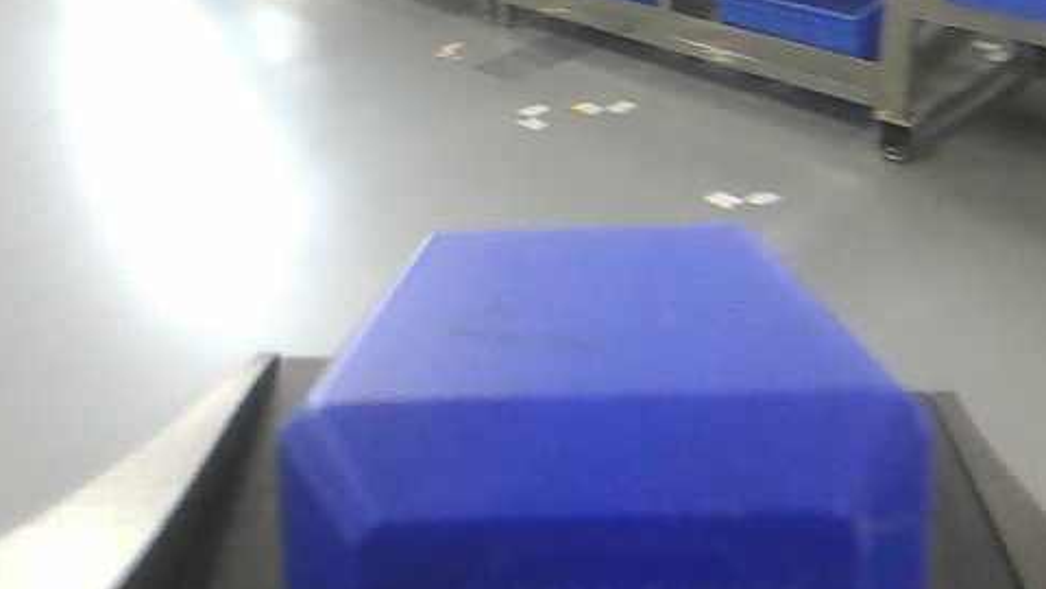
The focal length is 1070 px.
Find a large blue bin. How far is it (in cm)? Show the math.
Position in the image: (609, 489)
Edges: (284, 508), (927, 508)
Apparent size = 927 - 284 = 643 px
True size ≈ 4.5 cm
Distance = focal length * true size / apparent size = 1070 * 4.5 / 643 = 7.5 cm
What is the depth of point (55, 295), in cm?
203.0
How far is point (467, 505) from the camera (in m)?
0.07
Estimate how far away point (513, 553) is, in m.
0.07
